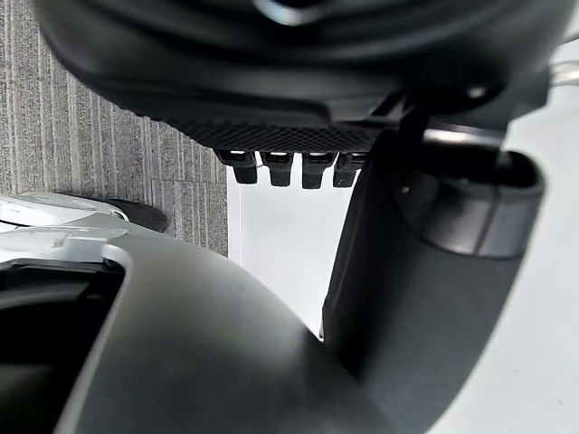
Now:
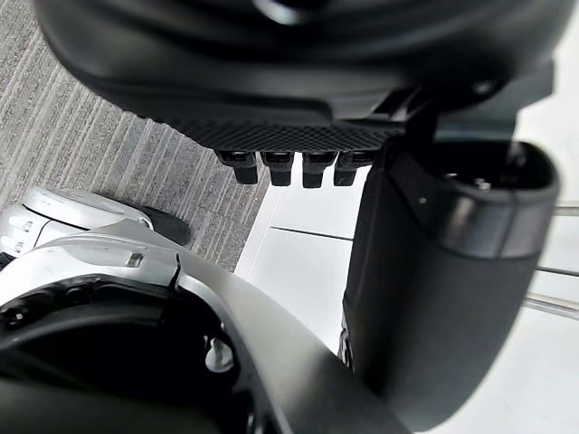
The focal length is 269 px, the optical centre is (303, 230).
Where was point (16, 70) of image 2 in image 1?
out of view
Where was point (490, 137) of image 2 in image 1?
moved
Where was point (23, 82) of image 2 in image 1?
out of view
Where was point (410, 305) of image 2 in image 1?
on the gripper
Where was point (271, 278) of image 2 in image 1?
[257, 220]
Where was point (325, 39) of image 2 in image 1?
on the gripper
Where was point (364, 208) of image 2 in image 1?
on the gripper
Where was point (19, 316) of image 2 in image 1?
out of view
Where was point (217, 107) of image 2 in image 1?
on the gripper
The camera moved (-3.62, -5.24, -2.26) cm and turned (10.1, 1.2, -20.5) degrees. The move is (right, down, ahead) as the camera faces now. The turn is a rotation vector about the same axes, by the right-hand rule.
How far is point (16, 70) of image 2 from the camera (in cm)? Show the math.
Match in image 1: out of view, so can't triangulate
Depth by eye ≈ 44.0 cm
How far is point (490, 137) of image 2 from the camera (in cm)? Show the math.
Match in image 1: it moved, so can't triangulate
Depth by eye ≈ 4.8 cm
